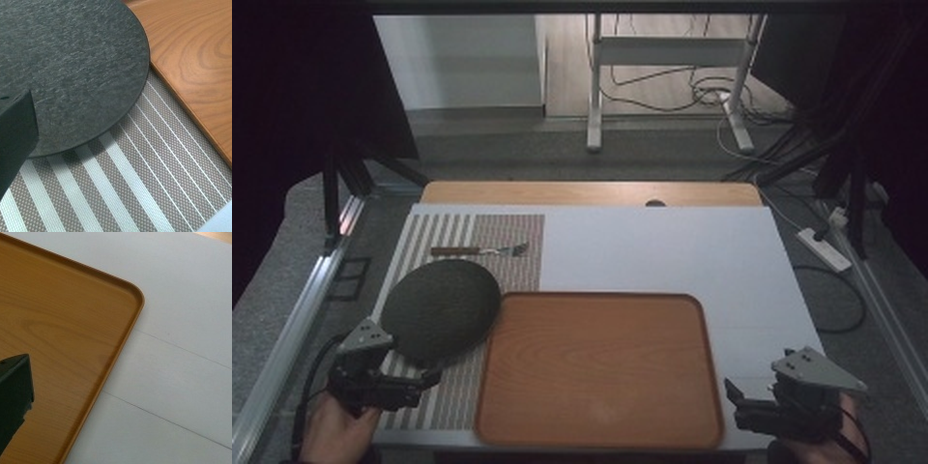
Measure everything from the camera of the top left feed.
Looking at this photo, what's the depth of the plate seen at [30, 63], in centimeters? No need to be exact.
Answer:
20 cm
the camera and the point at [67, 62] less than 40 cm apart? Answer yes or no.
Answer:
yes
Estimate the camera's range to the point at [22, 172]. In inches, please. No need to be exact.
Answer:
7 in
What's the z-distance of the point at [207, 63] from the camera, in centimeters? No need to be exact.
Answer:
22 cm
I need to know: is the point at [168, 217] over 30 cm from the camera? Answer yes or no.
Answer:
no
